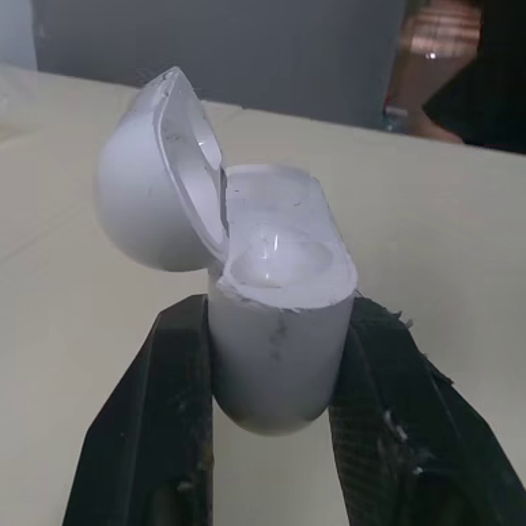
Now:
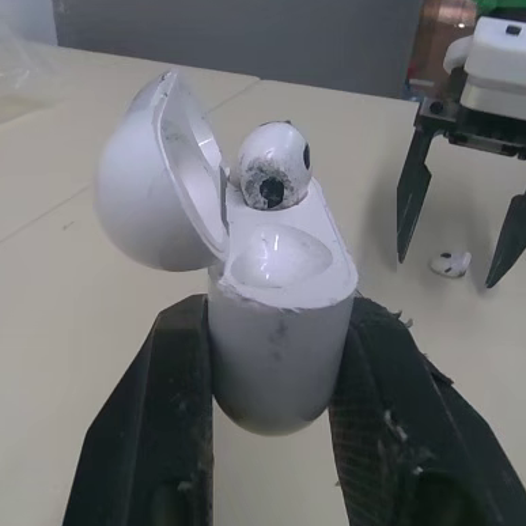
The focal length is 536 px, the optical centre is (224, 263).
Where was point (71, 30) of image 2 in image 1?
[51, 56]
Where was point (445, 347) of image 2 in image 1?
hidden
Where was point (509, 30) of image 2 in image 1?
moved
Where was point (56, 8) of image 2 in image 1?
[35, 33]
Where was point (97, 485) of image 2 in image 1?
on the gripper
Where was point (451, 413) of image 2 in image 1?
on the gripper
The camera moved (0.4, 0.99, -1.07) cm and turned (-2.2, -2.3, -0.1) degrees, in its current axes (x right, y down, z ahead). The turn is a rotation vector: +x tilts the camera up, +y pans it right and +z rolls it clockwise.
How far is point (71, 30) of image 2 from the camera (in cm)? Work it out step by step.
In image 1: (51, 56)
Lens distortion: small
Corrected for the turn = (51, 56) rotated by (2.2, 2.3, 0.1) degrees = (72, 34)
Shift in y = 34 - 30 = 4 px, too small to triangulate
Depth by eye ≈ 79.7 cm
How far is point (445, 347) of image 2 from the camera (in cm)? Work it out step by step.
In image 1: hidden, so can't triangulate
Depth by eye ≈ 24.9 cm
